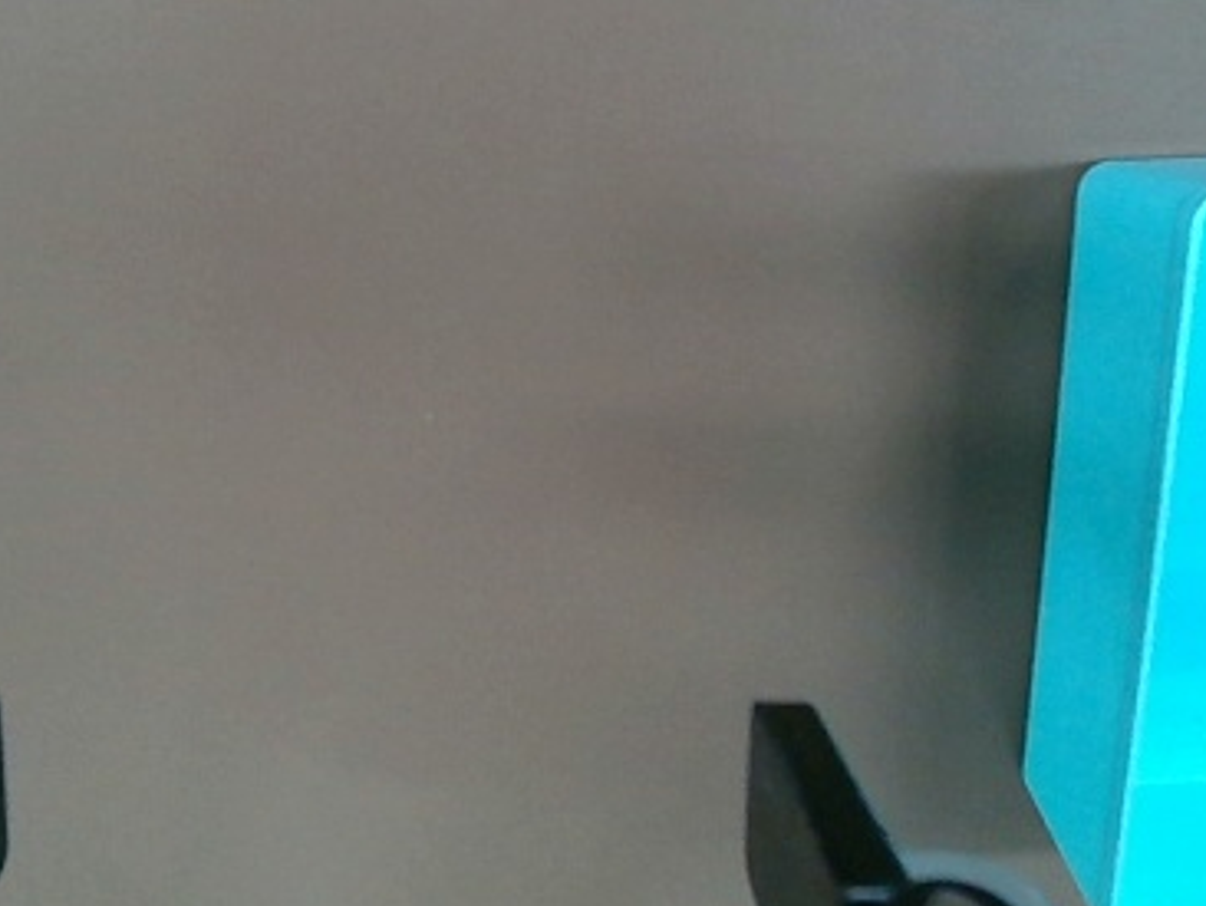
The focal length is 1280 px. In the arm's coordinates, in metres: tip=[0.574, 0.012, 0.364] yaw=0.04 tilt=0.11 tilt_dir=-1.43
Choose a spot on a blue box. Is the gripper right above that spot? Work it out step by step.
Blue box: pixel (1128, 525)
Where the gripper would land: (426, 210)
Error right in the image ≈ 0.265 m
Error up in the image ≈ -0.114 m
Image right, in the arm's axes = (cos(yaw), sin(yaw)) = (cos(0.04), sin(0.04)) = (0.999, 0.040)
Image up, in the arm's axes = (-sin(yaw), cos(yaw)) = (-0.040, 0.999)
Move = error right * image right + error up * image up = 0.265 * (0.999, 0.040) + (-0.114) * (-0.040, 0.999) = (0.269, -0.103) m
New position = tip + move = (0.574, 0.012) + (0.269, -0.103) = (0.843, -0.091) m
Length of the move = sqrt(0.269^2 + (-0.103)^2) = 0.288 m
Lined up (within 0.02 m)? 0.288 >= 0.02, so no
